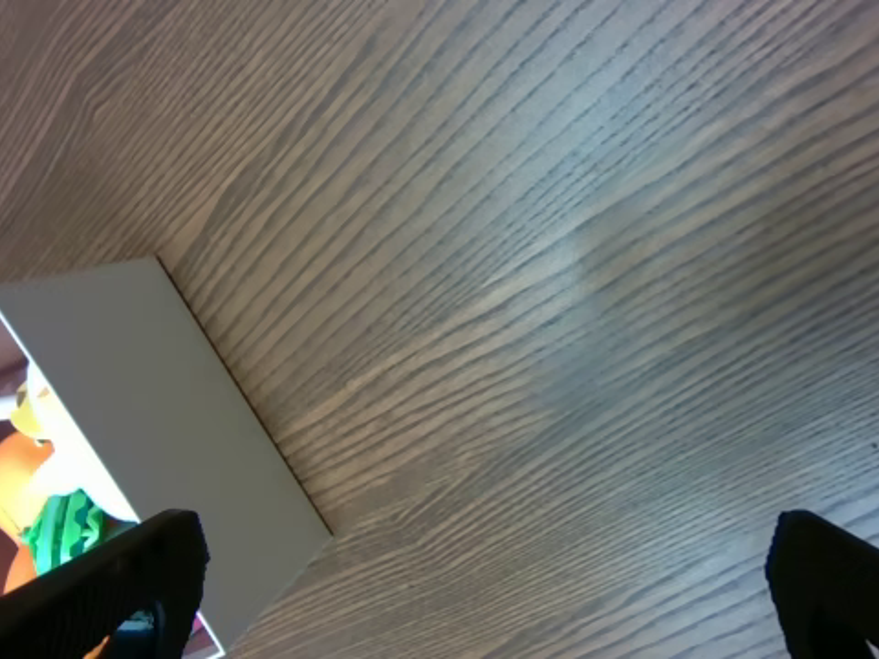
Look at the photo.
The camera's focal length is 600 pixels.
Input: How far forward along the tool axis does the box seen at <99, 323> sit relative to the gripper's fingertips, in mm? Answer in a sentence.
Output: The approach depth from the fingertips to the box seen at <99, 323> is about 182 mm.
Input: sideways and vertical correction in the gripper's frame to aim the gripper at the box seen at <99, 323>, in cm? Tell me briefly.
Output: The gripper should go 18.0 cm left and 4.3 cm down.
